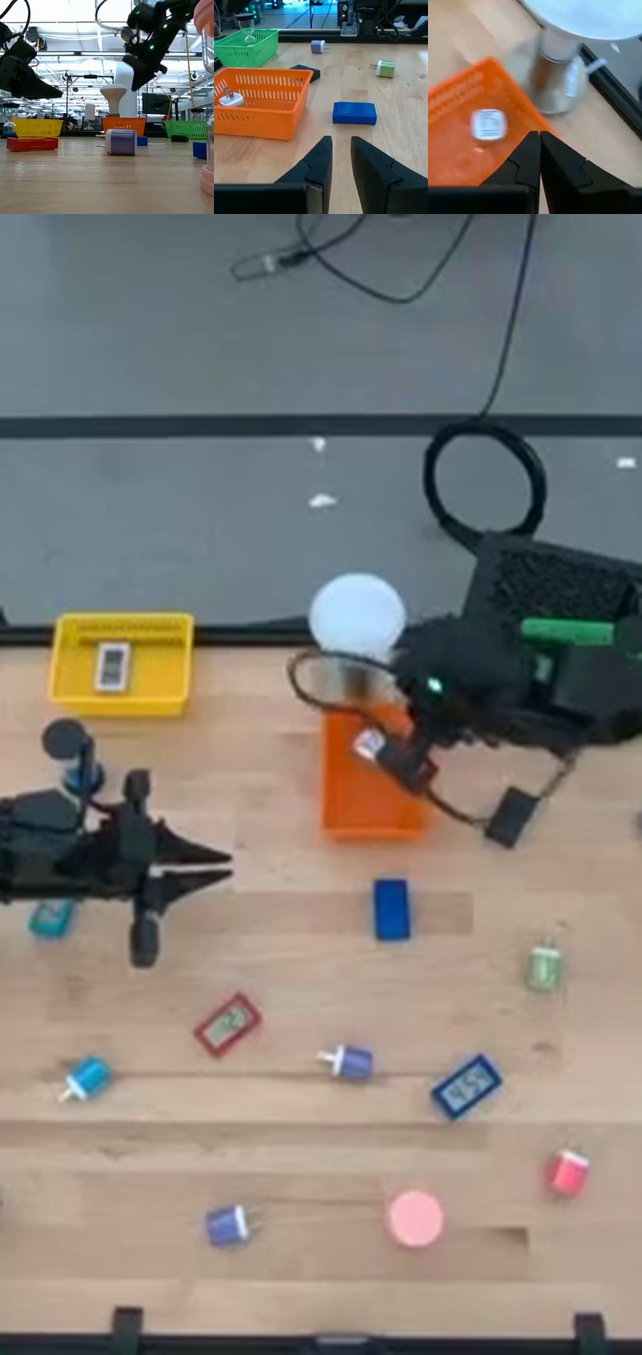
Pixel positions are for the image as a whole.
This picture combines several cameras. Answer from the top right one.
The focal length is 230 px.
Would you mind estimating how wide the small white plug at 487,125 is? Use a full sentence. From the image, the width of the small white plug at 487,125 is estimated at 3.3 cm.
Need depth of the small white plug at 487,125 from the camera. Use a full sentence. The estimated depth of the small white plug at 487,125 from the camera is 21.2 cm.
